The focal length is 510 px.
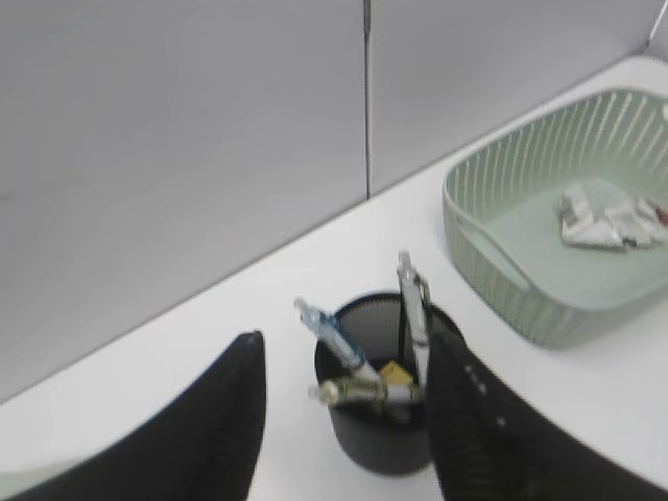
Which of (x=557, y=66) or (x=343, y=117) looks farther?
(x=557, y=66)

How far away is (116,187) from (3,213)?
5.9 cm

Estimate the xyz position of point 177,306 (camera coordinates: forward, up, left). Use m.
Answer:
(0.420, -0.061, 0.127)

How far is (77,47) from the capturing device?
24.7 centimetres

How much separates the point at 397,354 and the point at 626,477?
0.277 meters

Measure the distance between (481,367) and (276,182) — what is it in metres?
0.308

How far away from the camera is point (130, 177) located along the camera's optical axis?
310mm

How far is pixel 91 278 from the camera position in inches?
13.48

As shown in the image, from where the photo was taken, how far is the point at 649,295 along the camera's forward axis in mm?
309

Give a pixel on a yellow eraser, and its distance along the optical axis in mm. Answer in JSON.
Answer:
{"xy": [392, 373], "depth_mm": 332}

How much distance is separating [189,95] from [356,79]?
0.417ft

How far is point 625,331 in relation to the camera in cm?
37.9

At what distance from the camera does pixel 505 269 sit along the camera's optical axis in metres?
0.361

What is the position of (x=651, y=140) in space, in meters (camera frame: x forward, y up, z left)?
(0.431, 0.076, -0.264)

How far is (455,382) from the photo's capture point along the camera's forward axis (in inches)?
3.74

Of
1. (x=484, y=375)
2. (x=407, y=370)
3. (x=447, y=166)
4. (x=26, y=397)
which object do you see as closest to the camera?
(x=484, y=375)

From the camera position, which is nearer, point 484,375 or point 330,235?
point 484,375

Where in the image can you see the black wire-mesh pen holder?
(385,438)

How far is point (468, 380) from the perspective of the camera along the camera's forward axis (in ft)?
0.307
